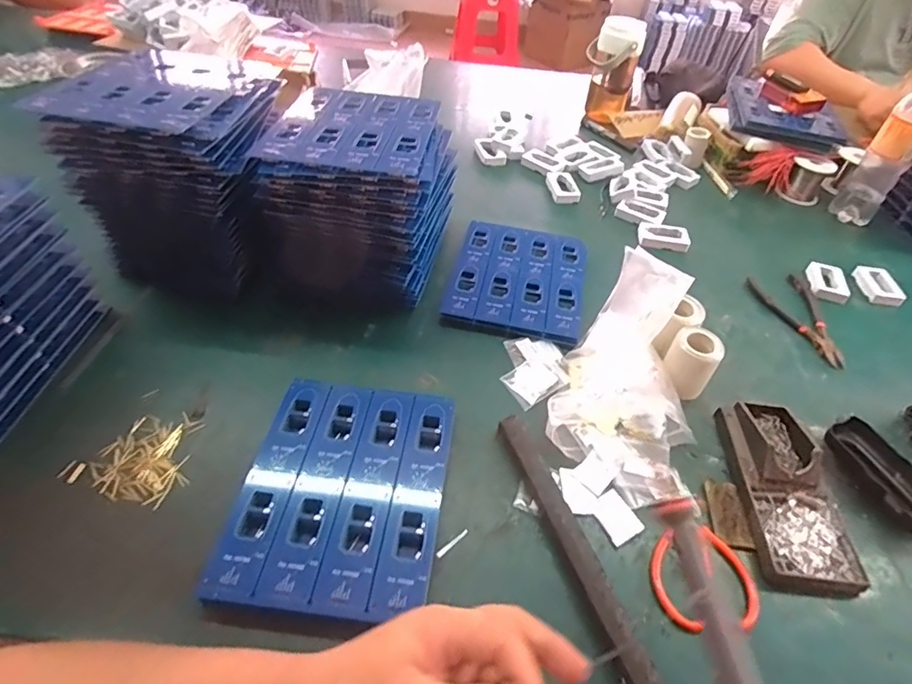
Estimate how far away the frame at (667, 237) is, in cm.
76.0
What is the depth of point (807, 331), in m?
0.649
